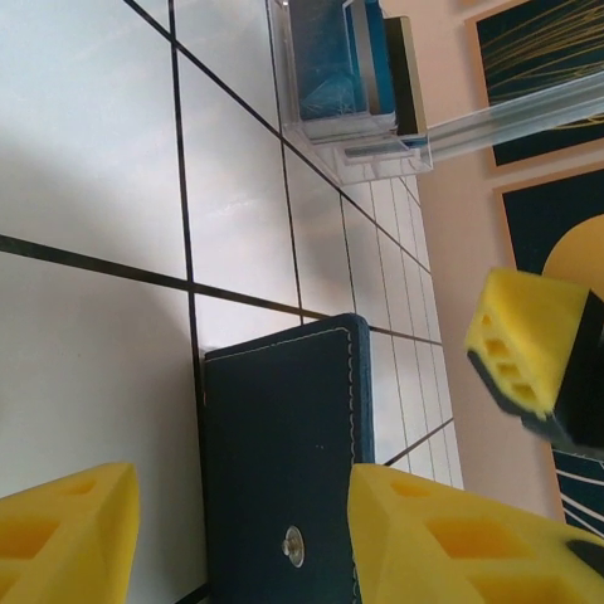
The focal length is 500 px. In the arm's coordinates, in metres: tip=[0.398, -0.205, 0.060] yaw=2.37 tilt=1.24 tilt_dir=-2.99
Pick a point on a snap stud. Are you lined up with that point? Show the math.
Snap stud: at (293, 546)
Spot straight below the gripper: (57, 490)
Gap right in the image ≈ 0.036 m
Gap up in the image ≈ -0.013 m
Image right, in the arm's axes = (cos(yaw), sin(yaw)) = (cos(2.37), sin(2.37)) = (-0.717, 0.697)
Image up, in the arm's axes = (-sin(yaw), cos(yaw)) = (-0.697, -0.717)
Move = gap right · image right + gap up · image up = 0.036 · (-0.717, 0.697) + (-0.013) · (-0.697, -0.717) = (-0.017, 0.034) m
New position = tip + move = (0.398, -0.205) + (-0.017, 0.034) = (0.381, -0.171) m
Distance to move = √((-0.017)² + 0.034²) = 0.038 m
Lined up (within 0.02 m)? 0.038 ≥ 0.02, so no
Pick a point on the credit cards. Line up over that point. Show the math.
Credit cards: at (390, 69)
Spot straight below the gripper: (57, 490)
Gap right in the image ≈ 0.159 m
Gap up in the image ≈ 0.248 m
Image right, in the arm's axes = (cos(yaw), sin(yaw)) = (cos(2.37), sin(2.37)) = (-0.717, 0.697)
Image up, in the arm's axes = (-sin(yaw), cos(yaw)) = (-0.697, -0.717)
Move = gap right · image right + gap up · image up = 0.159 · (-0.717, 0.697) + 0.248 · (-0.697, -0.717) = (-0.287, -0.067) m
New position = tip + move = (0.398, -0.205) + (-0.287, -0.067) = (0.111, -0.272) m
Distance to move = √((-0.287)² + (-0.067)²) = 0.295 m
Already lined up (within 0.02 m)? 0.295 ≥ 0.02, so no
